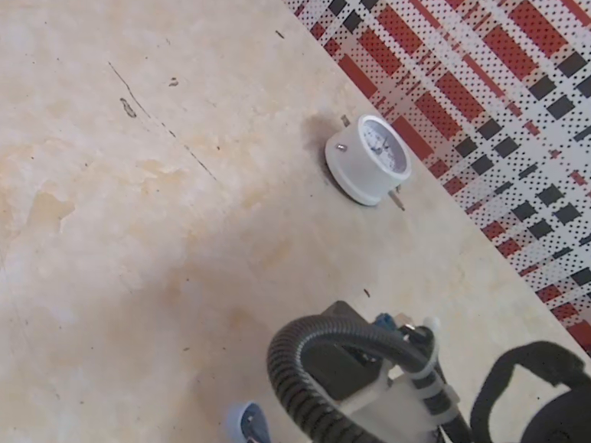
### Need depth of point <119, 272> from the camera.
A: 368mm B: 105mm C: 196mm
A

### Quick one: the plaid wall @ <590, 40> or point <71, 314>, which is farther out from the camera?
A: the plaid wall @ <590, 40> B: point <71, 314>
A

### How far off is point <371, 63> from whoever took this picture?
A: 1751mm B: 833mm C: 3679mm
B

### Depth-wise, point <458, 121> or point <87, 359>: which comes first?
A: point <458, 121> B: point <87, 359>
B

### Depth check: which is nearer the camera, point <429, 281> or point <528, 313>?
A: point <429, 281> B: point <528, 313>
A

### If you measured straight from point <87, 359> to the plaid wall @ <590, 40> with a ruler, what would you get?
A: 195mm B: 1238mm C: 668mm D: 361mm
C

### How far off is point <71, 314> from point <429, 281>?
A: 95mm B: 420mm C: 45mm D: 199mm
B

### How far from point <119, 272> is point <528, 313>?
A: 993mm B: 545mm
B

